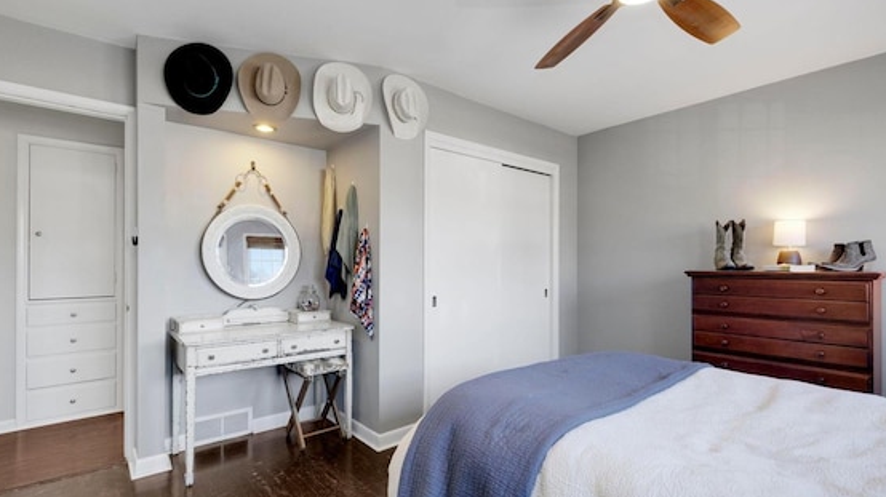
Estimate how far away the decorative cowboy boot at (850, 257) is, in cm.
256.8
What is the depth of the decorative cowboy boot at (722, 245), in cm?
304.9
